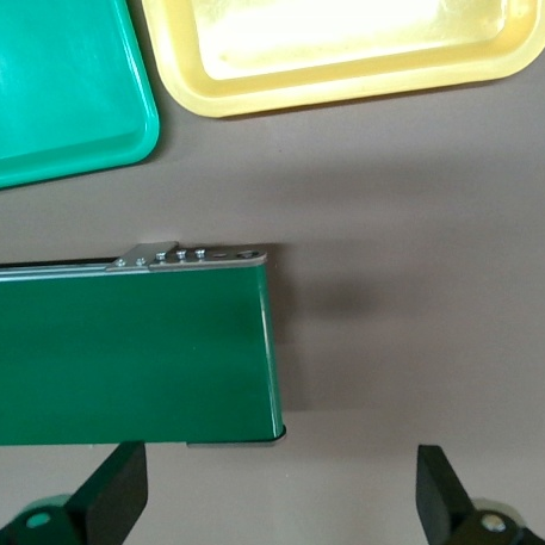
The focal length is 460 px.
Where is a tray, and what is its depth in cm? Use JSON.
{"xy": [233, 56], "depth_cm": 33.4}
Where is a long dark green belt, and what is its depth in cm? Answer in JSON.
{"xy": [144, 345], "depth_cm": 34.9}
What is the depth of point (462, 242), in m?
0.379
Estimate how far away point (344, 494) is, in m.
0.486
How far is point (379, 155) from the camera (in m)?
0.357
